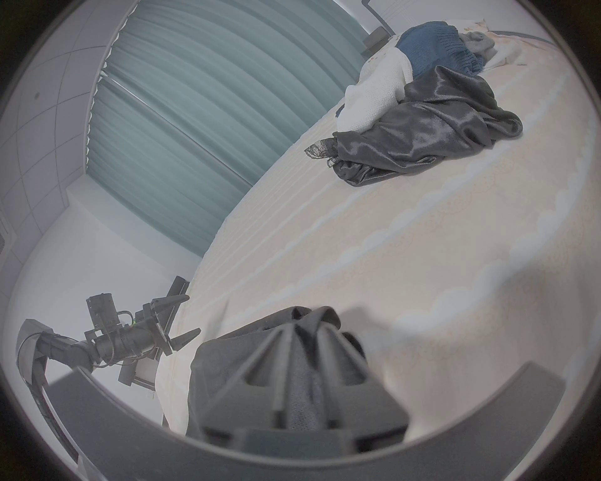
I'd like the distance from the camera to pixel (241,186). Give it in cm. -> 159.0 cm
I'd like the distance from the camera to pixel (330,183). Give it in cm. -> 26.1 cm
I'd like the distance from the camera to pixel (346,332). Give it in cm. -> 11.0 cm
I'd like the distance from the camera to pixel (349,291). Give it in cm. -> 12.9 cm
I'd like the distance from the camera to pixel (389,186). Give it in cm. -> 15.6 cm
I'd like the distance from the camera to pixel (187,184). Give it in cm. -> 153.0 cm
